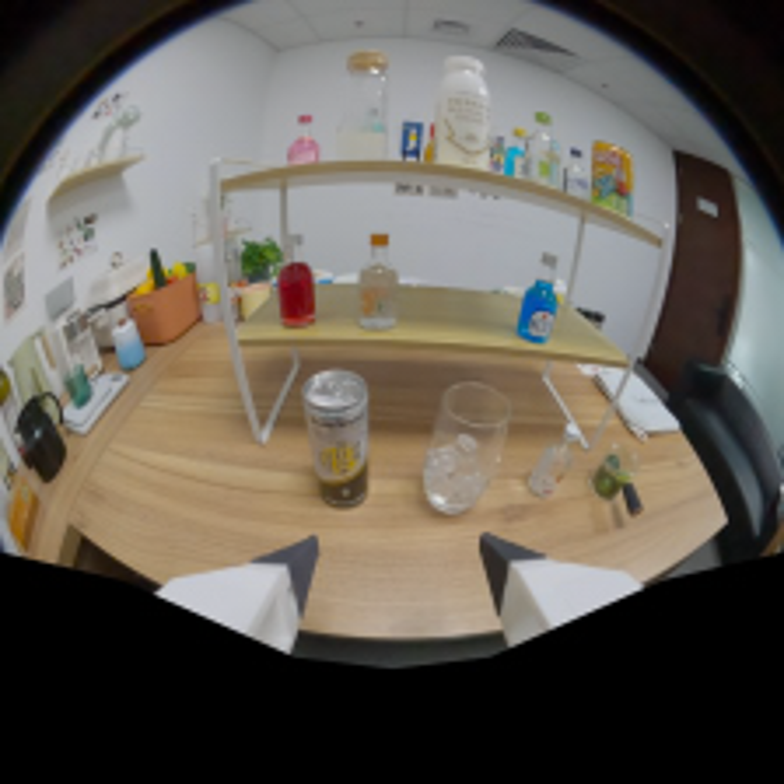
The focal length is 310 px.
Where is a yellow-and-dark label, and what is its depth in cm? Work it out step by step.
Position in the image: (337, 439)
Edge pixels: (309, 437), (365, 437)
Size in pixels = 365 - 309 = 56 px
True size ≈ 4.8 cm
Distance = focal length · true size / size in pixels = 310 · 4.8 / 56 = 26.6 cm
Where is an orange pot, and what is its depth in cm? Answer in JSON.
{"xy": [166, 309], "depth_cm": 56.9}
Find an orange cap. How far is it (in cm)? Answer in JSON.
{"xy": [379, 239], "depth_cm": 26.4}
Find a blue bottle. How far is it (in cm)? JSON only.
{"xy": [540, 309], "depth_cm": 28.6}
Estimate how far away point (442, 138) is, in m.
0.19
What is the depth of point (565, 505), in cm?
31.9
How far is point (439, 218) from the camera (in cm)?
176.3
